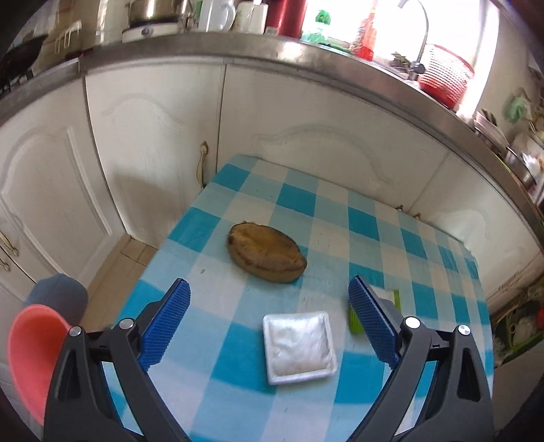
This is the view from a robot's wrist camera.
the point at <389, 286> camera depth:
9.1 inches
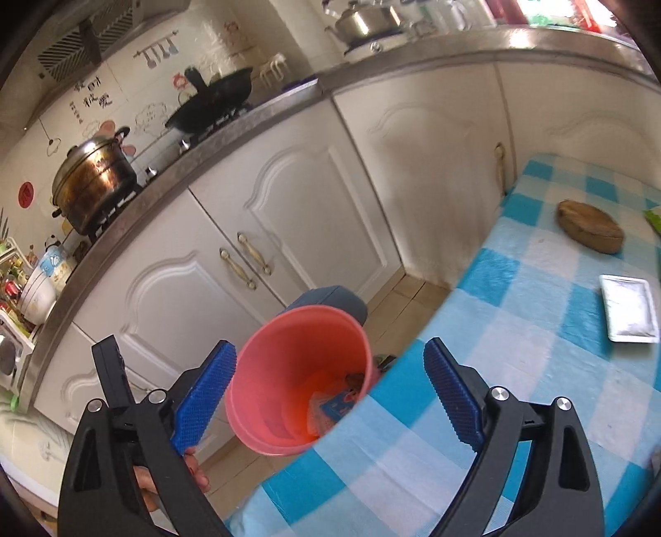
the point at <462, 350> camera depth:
6.4 inches
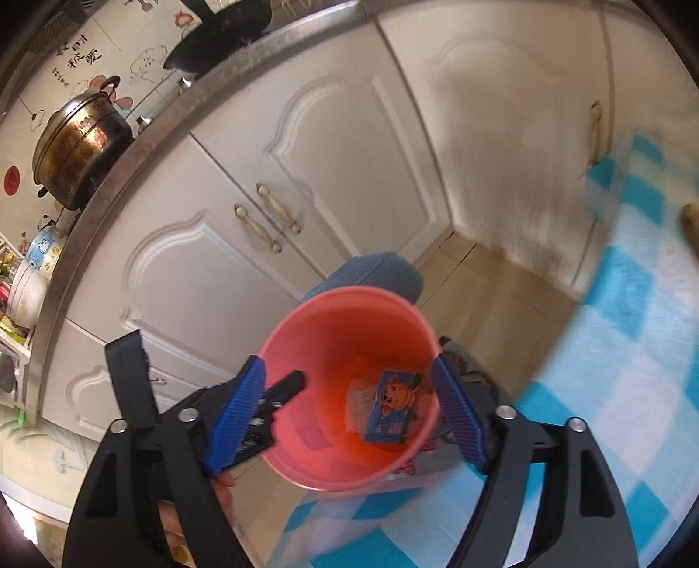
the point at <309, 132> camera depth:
16.4 inches
